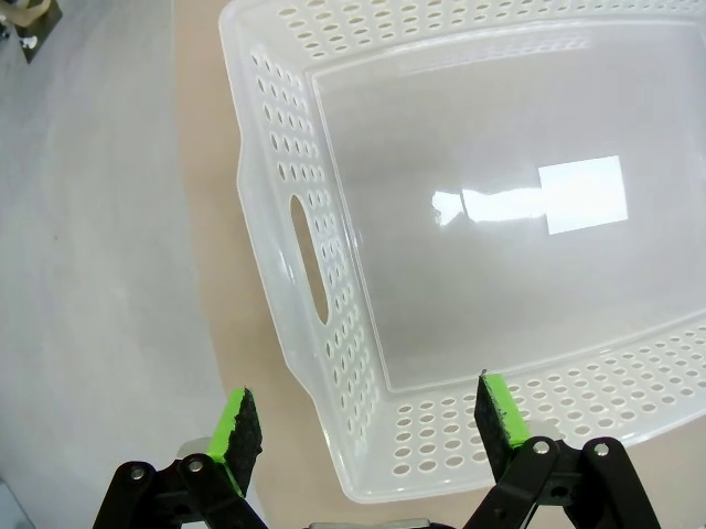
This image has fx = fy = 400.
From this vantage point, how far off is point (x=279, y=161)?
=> It's about 147 mm away.
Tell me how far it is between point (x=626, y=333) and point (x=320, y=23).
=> About 230 mm, straight-line.
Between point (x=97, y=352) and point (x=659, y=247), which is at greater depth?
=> That's point (x=97, y=352).
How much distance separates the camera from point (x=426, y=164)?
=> 196 mm from the camera.
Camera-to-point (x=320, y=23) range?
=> 147 mm from the camera.
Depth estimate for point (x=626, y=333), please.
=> It's 195 mm away.
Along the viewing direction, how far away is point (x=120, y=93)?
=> Estimated at 1110 mm.
